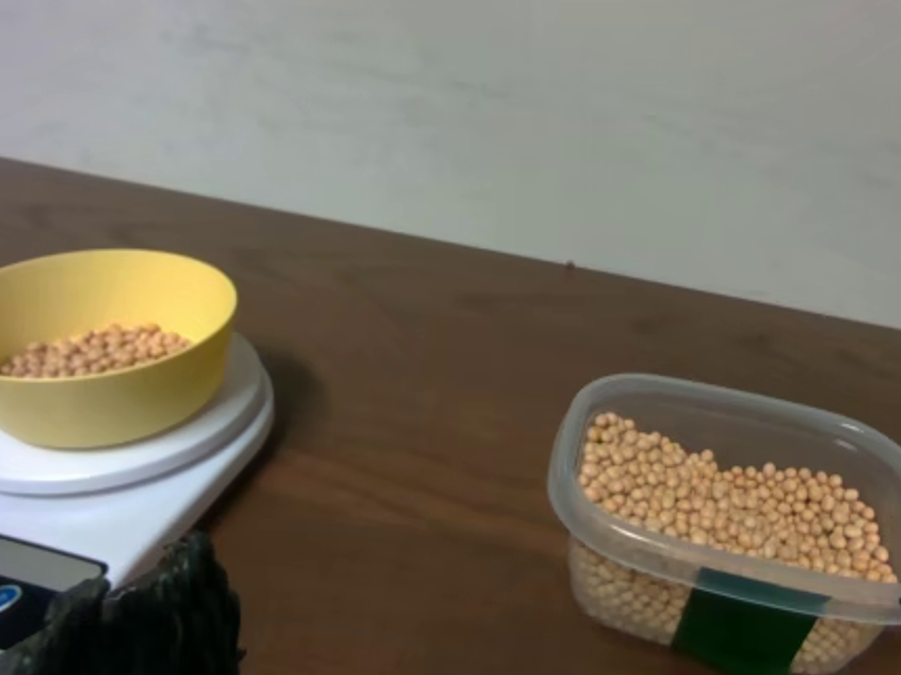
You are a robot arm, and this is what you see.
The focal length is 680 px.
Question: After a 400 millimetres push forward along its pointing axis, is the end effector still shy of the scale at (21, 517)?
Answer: no

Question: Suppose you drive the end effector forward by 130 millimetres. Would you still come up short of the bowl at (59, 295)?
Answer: yes

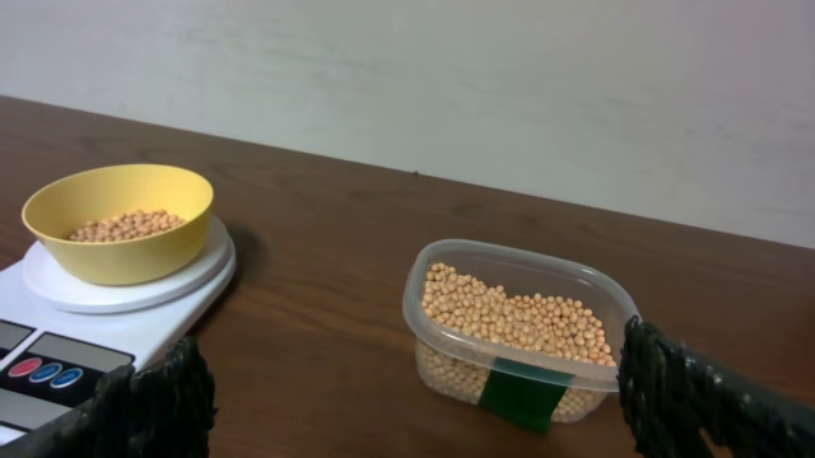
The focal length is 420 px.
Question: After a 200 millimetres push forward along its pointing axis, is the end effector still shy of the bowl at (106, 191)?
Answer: yes

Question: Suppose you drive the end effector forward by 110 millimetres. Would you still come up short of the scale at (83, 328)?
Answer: yes

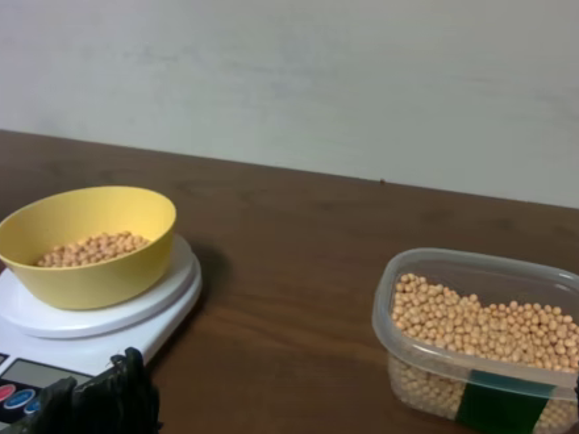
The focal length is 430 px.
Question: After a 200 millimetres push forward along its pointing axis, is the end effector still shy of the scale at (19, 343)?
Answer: no

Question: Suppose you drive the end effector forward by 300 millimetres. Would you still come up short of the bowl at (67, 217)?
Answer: no

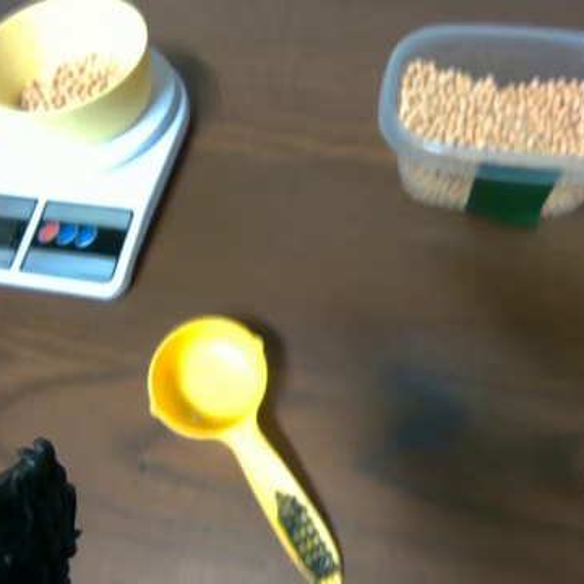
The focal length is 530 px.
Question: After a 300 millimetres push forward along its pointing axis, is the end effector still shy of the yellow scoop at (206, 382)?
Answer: no

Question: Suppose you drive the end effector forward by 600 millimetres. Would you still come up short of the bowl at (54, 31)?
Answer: no

